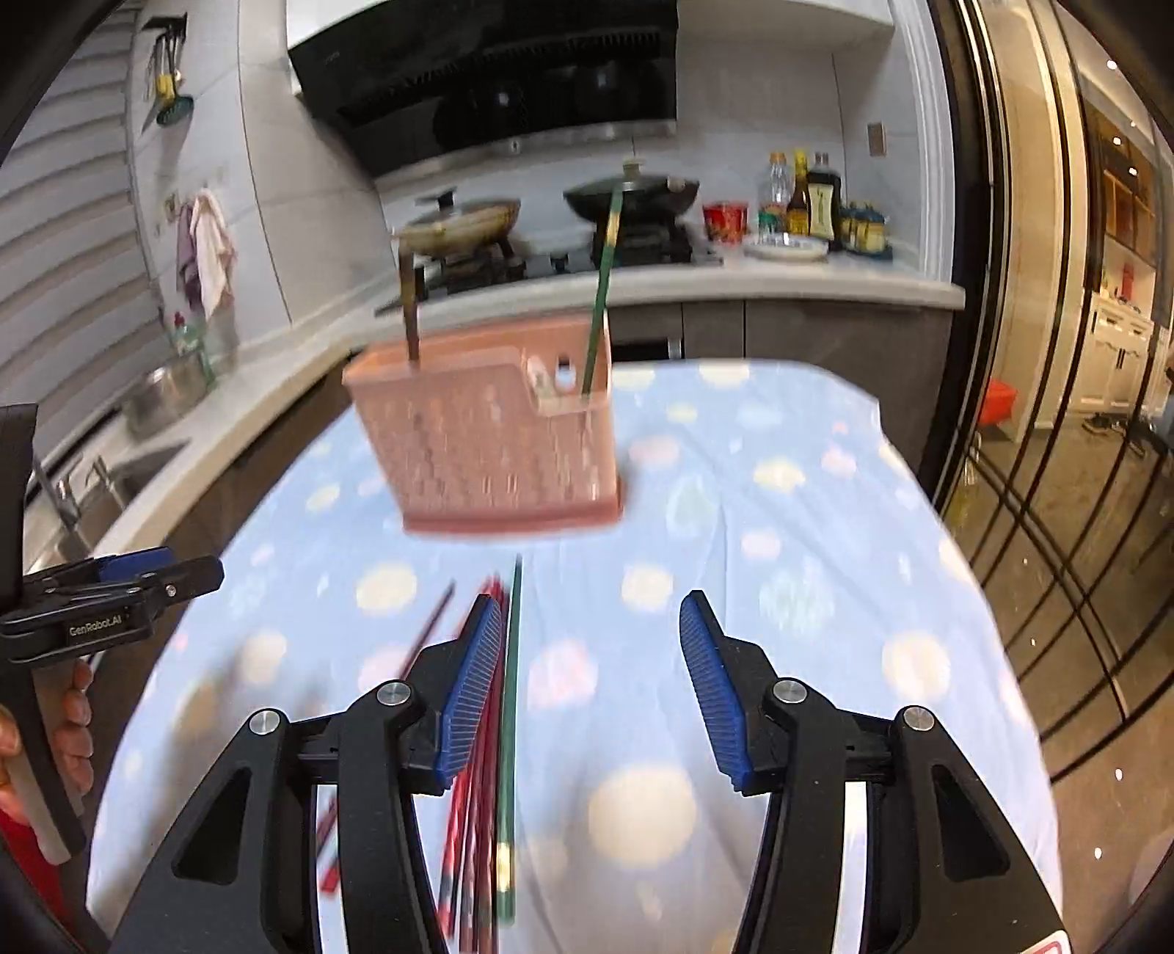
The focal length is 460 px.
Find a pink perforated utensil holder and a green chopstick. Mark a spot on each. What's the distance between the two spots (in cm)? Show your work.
Pink perforated utensil holder: pixel (470, 452), depth ~ 30.6 cm
Green chopstick: pixel (507, 879), depth ~ 15.2 cm
Offset in the image plane ~ 21.3 cm
Depth offset = 30.6 - 15.2 = 15.4 cm
Total distance = sqrt(offset in the image plane**2 + depth offset**2) = sqrt(21.3**2 + 15.4**2) = 26.3 cm
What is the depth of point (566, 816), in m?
0.181
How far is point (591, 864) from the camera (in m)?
0.160
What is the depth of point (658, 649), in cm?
25.4
